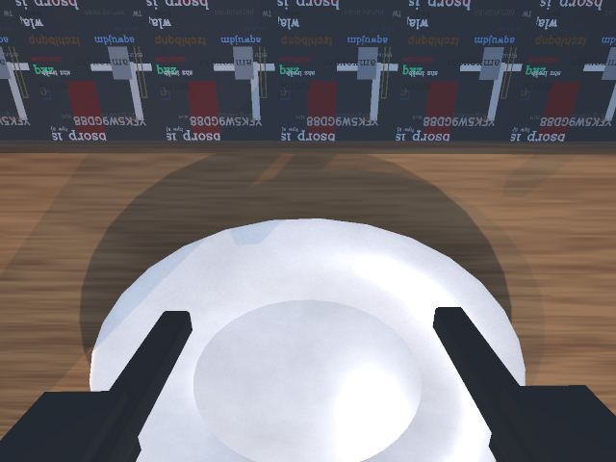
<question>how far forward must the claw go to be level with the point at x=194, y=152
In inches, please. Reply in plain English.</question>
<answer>Around 1.6 in to go.</answer>
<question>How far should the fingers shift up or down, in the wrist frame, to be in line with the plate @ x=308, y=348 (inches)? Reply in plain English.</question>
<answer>Target offset 1.9 in down.</answer>
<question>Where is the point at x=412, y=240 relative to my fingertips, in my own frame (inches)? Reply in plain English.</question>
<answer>That's 1.7 in right, 0.9 in up and 0.9 in forward.</answer>
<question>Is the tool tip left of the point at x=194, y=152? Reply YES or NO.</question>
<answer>NO</answer>
